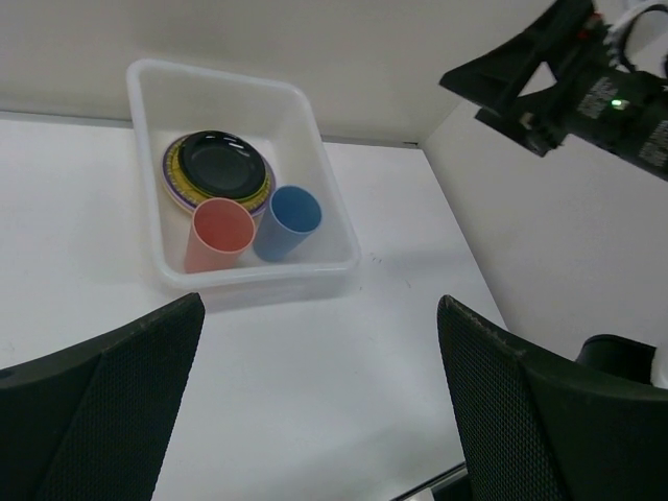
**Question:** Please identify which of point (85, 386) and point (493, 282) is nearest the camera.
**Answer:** point (85, 386)

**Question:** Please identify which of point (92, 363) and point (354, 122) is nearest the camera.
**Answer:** point (92, 363)

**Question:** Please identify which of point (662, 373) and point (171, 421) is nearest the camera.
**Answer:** point (171, 421)

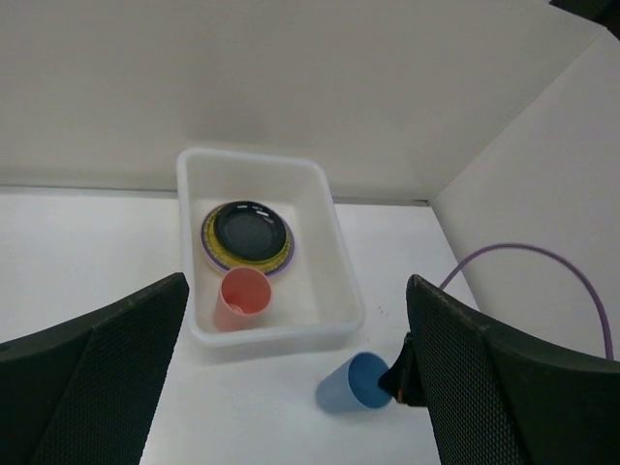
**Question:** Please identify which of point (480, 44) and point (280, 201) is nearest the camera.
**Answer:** point (480, 44)

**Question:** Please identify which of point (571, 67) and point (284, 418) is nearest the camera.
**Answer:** point (284, 418)

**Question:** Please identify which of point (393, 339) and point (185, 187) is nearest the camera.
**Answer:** point (185, 187)

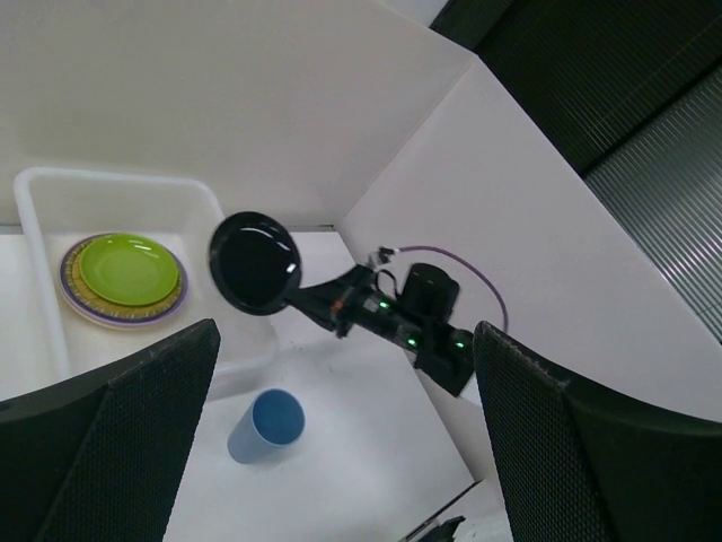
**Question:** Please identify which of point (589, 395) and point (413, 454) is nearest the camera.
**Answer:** point (589, 395)

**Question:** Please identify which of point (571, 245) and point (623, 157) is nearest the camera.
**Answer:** point (571, 245)

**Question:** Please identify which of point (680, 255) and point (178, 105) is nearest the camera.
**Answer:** point (178, 105)

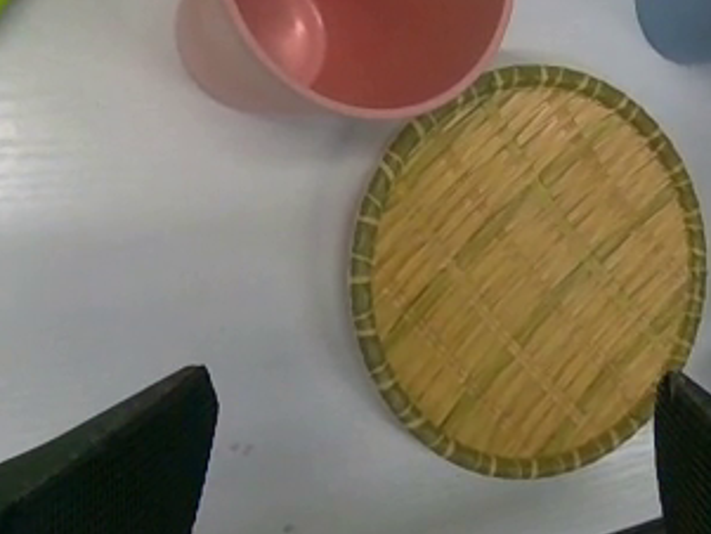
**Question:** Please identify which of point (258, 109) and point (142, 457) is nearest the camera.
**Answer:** point (142, 457)

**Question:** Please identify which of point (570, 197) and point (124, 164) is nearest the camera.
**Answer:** point (124, 164)

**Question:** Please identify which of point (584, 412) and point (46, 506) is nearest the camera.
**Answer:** point (46, 506)

